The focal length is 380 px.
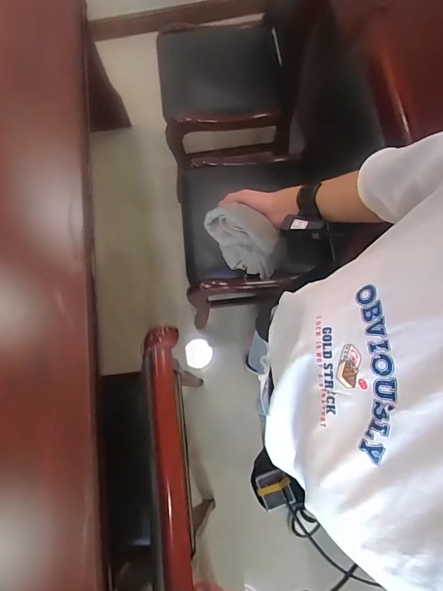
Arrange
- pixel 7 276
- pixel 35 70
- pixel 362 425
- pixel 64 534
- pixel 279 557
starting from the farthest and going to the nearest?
pixel 7 276
pixel 64 534
pixel 35 70
pixel 279 557
pixel 362 425

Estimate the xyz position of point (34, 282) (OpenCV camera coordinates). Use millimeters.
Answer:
(-1004, -71, 2011)

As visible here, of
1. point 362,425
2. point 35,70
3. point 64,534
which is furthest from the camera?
point 64,534

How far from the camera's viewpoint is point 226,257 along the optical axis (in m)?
0.668

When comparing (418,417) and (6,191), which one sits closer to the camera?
(418,417)

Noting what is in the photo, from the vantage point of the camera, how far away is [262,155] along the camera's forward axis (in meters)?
1.407

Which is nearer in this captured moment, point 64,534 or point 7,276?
point 64,534

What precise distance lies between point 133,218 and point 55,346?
3.341 feet

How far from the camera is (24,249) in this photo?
1906 millimetres

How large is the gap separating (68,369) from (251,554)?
1483mm

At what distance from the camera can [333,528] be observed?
0.916 ft

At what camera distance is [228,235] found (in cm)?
63.8

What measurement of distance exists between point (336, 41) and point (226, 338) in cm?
107.7

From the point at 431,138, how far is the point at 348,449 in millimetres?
258

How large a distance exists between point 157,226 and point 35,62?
726 millimetres

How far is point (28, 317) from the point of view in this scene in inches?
81.12

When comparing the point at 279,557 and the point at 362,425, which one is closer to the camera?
the point at 362,425

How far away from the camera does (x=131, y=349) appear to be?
4.937ft

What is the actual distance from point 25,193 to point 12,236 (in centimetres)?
23.3

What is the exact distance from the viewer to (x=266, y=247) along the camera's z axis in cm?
62.2

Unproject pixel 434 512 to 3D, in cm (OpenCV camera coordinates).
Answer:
(12.3, 12.5, 21.7)

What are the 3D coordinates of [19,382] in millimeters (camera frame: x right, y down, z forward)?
(-1090, 471, 2030)

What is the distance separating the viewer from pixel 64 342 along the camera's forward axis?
86.70 inches
